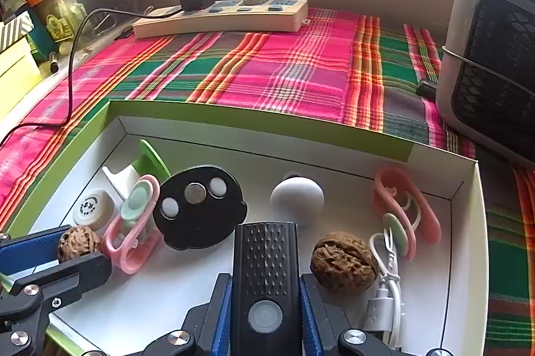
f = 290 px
With one ping from a sonar on the camera, would it pick up the echo off the black oval disc before the one off the power strip? -> yes
In a Cartesian frame with y pointing up over the image, would subtracting the y of the power strip from the y of the black oval disc give a positive or negative number? -> negative
If each object's y is its pixel distance from the top edge of the image, which is nearer zero, the power strip or the black oval disc? -> the power strip
Would the power strip need a longer hook than the black oval disc to pull it in to the camera? -> yes
